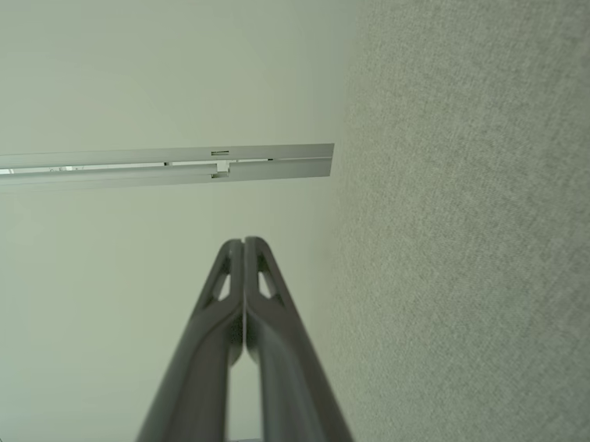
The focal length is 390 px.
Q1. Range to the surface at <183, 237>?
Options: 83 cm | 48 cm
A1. 83 cm

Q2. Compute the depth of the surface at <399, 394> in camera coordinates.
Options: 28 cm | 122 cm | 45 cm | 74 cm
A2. 28 cm

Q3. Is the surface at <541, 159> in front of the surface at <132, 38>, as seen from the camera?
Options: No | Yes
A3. Yes

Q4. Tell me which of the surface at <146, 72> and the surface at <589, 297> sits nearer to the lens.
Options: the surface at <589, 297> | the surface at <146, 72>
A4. the surface at <589, 297>

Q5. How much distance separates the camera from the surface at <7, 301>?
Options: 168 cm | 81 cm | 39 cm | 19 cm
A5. 81 cm

